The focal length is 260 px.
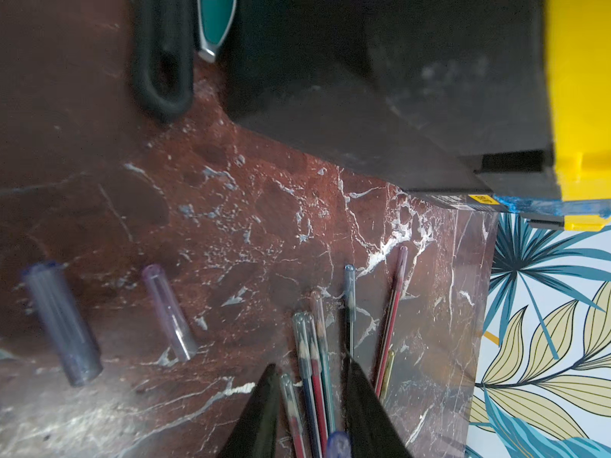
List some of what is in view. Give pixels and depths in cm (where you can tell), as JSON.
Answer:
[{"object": "black loop handle", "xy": [163, 59], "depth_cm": 11.0}, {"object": "cover", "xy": [338, 443]}]

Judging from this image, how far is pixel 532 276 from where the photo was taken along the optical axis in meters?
0.627

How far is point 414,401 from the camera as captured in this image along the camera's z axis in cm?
36.2

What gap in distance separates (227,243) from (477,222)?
1.774ft

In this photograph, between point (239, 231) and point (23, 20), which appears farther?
point (239, 231)

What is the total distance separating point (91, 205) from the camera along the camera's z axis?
107mm

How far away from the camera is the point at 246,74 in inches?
4.59

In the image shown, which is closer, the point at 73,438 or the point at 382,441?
the point at 382,441

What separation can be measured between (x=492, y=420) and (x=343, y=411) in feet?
2.123

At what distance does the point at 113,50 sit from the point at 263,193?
0.090 metres

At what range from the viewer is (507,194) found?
0.139 metres

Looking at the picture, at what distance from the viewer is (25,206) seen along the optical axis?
0.310ft

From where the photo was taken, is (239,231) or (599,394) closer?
(239,231)

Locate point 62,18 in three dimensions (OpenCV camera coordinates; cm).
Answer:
(-8.9, -7.2, 9.6)

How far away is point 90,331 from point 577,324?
846 millimetres

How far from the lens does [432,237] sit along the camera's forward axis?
13.97 inches

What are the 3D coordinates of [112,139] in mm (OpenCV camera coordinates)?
(-80, -35, 109)

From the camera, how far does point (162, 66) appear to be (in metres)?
0.111
